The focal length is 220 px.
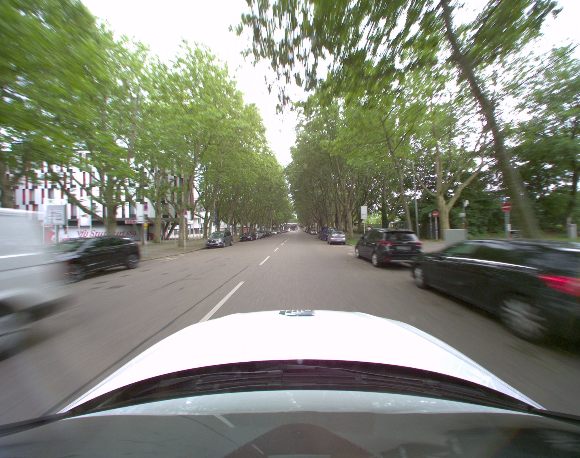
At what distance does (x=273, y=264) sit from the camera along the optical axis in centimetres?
973

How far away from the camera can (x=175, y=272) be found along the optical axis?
859 centimetres

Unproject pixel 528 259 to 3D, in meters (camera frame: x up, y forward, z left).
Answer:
(-0.47, 3.19, -3.45)

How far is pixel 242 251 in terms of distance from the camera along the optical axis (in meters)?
16.5

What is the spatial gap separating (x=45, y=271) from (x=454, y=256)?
7326 millimetres

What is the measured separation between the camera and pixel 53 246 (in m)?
3.38

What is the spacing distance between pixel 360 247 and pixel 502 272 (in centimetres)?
785

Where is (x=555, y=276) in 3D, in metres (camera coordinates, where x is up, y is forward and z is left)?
(-0.64, 2.83, -3.41)

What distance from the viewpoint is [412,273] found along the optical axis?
6.24 meters

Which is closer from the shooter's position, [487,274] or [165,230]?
[487,274]

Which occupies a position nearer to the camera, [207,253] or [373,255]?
[373,255]

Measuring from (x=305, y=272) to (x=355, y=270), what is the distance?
1841 mm

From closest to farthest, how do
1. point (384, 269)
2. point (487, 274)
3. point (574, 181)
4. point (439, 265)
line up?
point (487, 274), point (439, 265), point (384, 269), point (574, 181)

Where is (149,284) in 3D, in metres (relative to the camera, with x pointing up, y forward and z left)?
(-1.70, 6.56, 4.37)

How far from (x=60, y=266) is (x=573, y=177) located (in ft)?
108

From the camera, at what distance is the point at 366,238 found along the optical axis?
10.7 m

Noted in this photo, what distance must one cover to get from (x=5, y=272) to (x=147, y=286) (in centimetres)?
375

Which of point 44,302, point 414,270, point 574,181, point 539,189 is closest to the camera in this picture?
point 44,302

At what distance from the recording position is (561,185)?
2197 cm

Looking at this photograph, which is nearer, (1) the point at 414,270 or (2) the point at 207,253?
(1) the point at 414,270

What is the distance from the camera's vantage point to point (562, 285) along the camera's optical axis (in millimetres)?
2798

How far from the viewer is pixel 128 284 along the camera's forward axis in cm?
666

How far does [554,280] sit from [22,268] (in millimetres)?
6990
